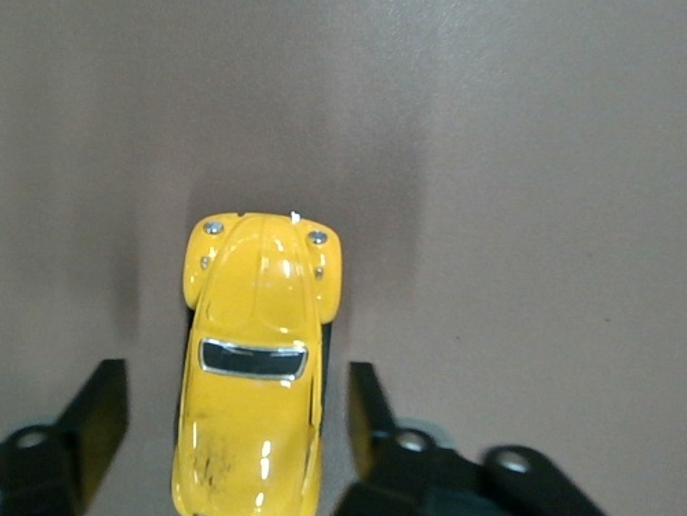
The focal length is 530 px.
<question>tool tip to the car, distance please
I need it in centimetres. A rough figure will do.</question>
<answer>2 centimetres</answer>
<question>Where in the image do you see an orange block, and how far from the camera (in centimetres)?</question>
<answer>Orange block not found</answer>
